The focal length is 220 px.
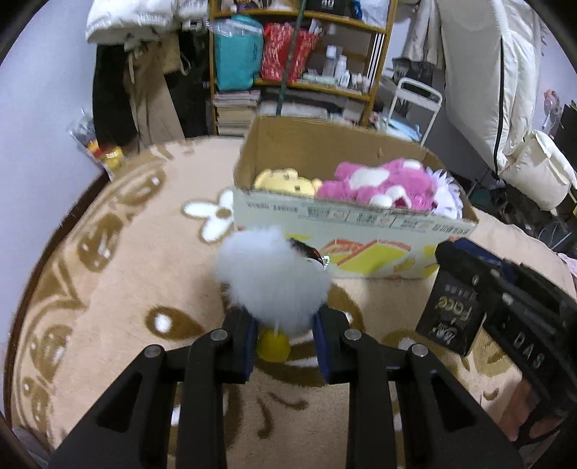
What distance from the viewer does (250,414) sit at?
147 millimetres

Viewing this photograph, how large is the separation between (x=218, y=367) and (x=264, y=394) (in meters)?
0.14

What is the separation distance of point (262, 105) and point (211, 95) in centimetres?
23.4

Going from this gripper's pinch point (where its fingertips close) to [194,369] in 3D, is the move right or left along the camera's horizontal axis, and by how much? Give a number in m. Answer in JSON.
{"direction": "left", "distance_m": 0.029}

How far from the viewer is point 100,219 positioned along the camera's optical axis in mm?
251

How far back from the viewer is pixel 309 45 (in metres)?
0.63

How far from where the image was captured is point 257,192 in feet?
0.46

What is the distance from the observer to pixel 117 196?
30.6 cm

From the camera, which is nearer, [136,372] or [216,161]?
[136,372]

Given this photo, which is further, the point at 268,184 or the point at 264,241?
the point at 268,184

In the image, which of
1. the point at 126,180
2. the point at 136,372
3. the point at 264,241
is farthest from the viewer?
the point at 126,180

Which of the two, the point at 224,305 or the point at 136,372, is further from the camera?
the point at 224,305

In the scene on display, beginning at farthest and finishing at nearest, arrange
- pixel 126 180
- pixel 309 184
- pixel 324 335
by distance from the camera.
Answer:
pixel 126 180
pixel 309 184
pixel 324 335

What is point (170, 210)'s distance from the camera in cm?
27.4

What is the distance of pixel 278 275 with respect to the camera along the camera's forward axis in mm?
95

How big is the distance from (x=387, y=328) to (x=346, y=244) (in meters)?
0.11

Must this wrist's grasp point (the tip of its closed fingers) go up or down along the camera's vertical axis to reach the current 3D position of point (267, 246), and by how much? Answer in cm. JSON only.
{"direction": "up", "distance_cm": 3.0}

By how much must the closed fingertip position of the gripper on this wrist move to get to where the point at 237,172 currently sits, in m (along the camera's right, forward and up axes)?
(-0.034, 0.023, 0.080)

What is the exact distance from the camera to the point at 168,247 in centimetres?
23.5

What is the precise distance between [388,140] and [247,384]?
1.047 ft

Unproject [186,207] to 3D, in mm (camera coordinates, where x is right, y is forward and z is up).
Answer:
(-133, 279, 38)

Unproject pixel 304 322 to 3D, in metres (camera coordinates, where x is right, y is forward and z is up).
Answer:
(0.009, 0.097, -0.040)

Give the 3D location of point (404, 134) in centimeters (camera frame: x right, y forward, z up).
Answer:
(47.3, 72.9, 40.1)

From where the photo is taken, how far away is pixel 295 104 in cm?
86.7

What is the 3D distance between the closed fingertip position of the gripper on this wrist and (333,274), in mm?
109

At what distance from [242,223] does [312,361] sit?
141 mm

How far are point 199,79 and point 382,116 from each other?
32.63 inches
